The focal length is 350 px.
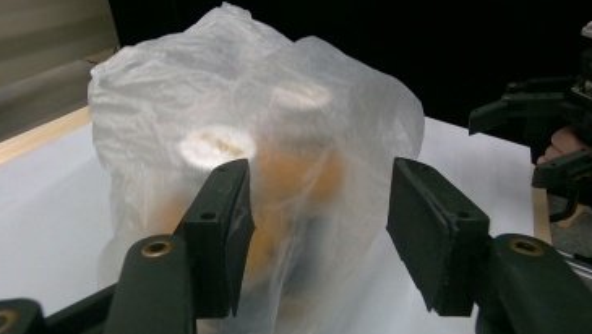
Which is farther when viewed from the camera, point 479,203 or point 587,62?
point 479,203

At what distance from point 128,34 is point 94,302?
1.540m

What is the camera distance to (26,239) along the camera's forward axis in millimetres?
284

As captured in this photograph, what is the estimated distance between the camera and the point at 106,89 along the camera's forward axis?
0.160 m

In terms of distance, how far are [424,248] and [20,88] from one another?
2138 millimetres

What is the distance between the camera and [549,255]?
2.54 inches

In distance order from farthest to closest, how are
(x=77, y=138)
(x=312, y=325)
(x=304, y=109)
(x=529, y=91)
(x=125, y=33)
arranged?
1. (x=125, y=33)
2. (x=77, y=138)
3. (x=529, y=91)
4. (x=312, y=325)
5. (x=304, y=109)

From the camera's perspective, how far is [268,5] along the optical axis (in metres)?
1.068

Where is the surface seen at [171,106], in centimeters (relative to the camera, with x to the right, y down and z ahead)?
(-5.4, -2.6, 15.0)

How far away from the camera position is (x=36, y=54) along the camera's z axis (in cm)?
141.7

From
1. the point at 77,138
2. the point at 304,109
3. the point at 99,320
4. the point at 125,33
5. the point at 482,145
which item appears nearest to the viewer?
the point at 99,320

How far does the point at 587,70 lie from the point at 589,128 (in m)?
0.048

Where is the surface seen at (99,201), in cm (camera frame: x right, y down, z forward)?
(-18.5, 3.3, 32.5)

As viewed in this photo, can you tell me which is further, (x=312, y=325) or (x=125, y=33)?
(x=125, y=33)

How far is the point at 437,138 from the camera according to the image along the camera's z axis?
0.475 m

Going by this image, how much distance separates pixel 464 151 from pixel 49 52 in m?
1.691

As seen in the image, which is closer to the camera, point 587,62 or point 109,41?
point 587,62

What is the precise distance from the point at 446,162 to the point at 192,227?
1.364 feet

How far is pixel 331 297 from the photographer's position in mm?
273

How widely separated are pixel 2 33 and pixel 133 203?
5.346 feet

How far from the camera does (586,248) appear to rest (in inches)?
53.07

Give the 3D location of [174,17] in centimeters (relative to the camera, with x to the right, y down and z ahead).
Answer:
(-45.0, -55.5, 127.9)

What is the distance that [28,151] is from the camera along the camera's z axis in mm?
371
